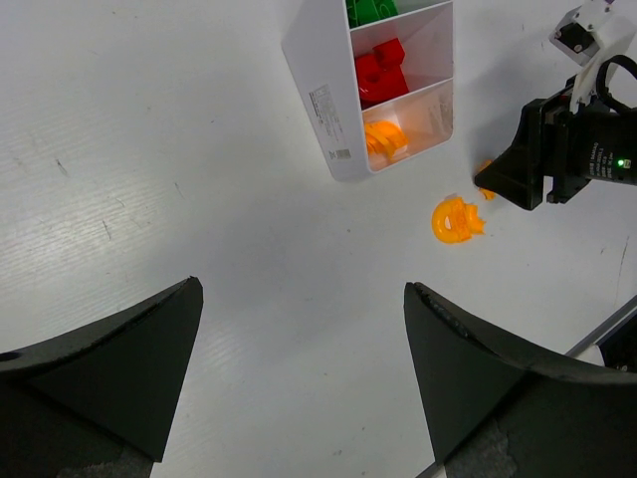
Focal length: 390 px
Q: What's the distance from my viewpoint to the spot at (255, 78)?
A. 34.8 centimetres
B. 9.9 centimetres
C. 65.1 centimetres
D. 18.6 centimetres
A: A. 34.8 centimetres
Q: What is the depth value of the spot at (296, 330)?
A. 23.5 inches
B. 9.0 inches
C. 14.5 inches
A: C. 14.5 inches
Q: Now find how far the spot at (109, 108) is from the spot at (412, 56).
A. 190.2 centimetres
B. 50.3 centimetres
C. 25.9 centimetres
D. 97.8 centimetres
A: C. 25.9 centimetres
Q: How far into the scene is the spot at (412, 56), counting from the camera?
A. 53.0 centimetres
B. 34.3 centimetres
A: B. 34.3 centimetres
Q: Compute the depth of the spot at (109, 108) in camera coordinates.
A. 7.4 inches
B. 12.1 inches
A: B. 12.1 inches
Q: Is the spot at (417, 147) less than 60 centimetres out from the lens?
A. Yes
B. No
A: A. Yes
